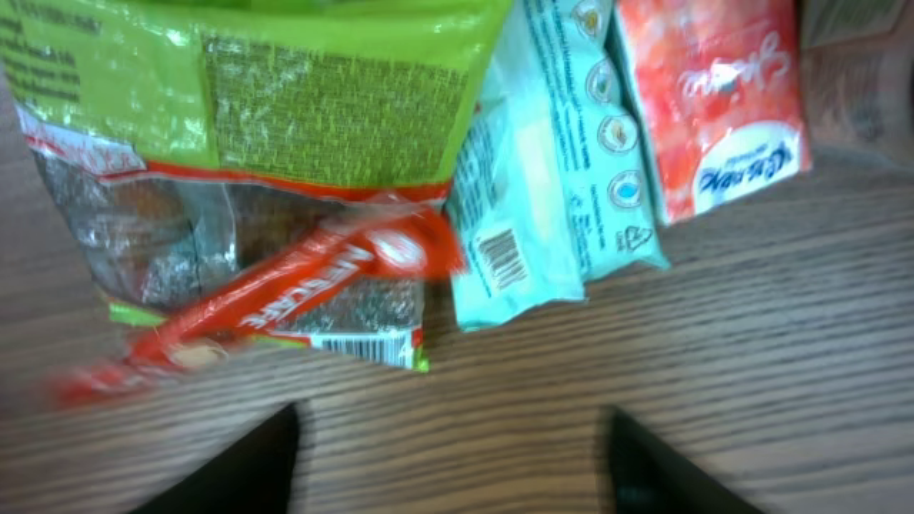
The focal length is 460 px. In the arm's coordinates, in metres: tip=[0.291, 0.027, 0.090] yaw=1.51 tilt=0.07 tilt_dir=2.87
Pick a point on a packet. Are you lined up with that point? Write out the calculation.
Packet: pixel (706, 50)
Where the gripper would land: (450, 273)
Offset right in the picture: about 0.073 m
Offset up in the picture: about 0.076 m
Picture right, in the arm's axes = (cos(yaw), sin(yaw)) = (cos(1.51), sin(1.51)) = (0.061, 0.998)
Picture up, in the arm's axes = (-sin(yaw), cos(yaw)) = (-0.998, 0.061)
Move = offset right * picture right + offset up * picture up = 0.073 * (0.061, 0.998) + 0.076 * (-0.998, 0.061) = (-0.071, 0.077) m
Goal = tip + move = (0.291, 0.027) + (-0.071, 0.077) = (0.220, 0.104) m
Length of the move = sqrt((-0.071)^2 + 0.077^2) = 0.105 m
Lined up (within 0.02 m)? 0.105 >= 0.02, so no
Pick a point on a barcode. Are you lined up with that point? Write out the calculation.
Barcode: pixel (500, 250)
Where the gripper would land: (450, 273)
Offset right in the picture: about 0.019 m
Offset up in the picture: about 0.008 m
Picture right, in the arm's axes = (cos(yaw), sin(yaw)) = (cos(1.51), sin(1.51)) = (0.061, 0.998)
Picture up, in the arm's axes = (-sin(yaw), cos(yaw)) = (-0.998, 0.061)
Move = offset right * picture right + offset up * picture up = 0.019 * (0.061, 0.998) + 0.008 * (-0.998, 0.061) = (-0.007, 0.019) m
Goal = tip + move = (0.291, 0.027) + (-0.007, 0.019) = (0.284, 0.046) m
Length of the move = sqrt((-0.007)^2 + 0.019^2) = 0.02025 m
Lined up (within 0.02 m)? 0.02025 >= 0.02, so no
